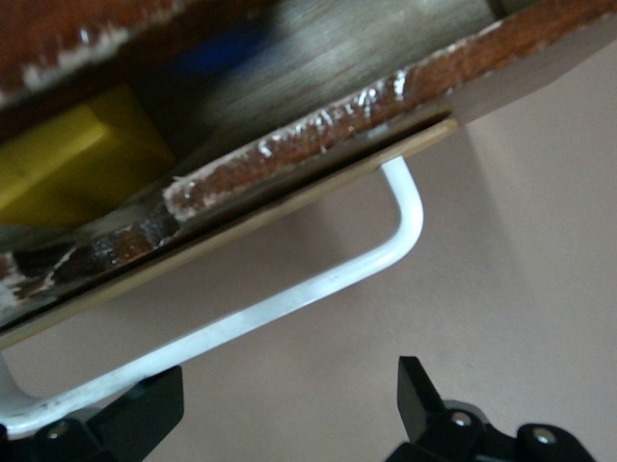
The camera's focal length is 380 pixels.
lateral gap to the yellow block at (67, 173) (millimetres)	62 to the left
